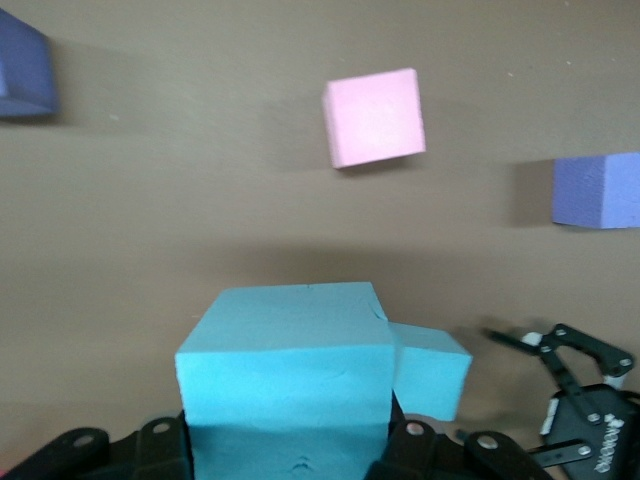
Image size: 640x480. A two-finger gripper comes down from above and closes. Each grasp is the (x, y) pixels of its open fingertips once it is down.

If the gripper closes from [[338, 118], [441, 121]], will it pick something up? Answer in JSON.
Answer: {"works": false, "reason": "finger_hits_object"}

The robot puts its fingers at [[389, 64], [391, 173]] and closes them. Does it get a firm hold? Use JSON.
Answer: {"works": true}

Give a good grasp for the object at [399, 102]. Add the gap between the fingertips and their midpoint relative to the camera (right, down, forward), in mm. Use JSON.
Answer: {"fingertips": [[360, 70], [393, 170]], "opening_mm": 82, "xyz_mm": [43, -98, 308]}

